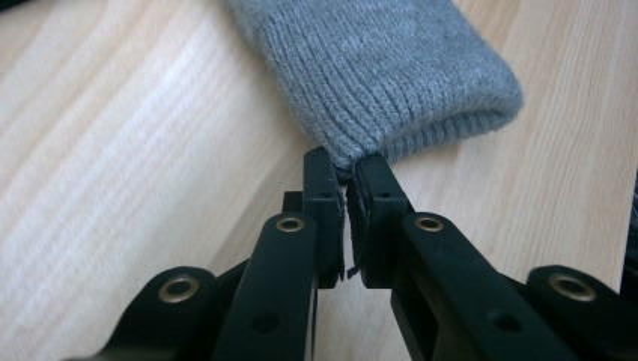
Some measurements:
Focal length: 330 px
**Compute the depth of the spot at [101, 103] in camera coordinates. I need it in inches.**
4.5 inches or so.

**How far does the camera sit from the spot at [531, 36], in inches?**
The spot at [531, 36] sits about 6.7 inches away.

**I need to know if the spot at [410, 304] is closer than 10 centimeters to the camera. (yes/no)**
Yes

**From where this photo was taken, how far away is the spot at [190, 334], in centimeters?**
Its depth is about 5.0 centimeters.

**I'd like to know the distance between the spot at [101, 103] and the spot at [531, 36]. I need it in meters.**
It's about 0.202 meters.

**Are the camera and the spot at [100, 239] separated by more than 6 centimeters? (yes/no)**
Yes

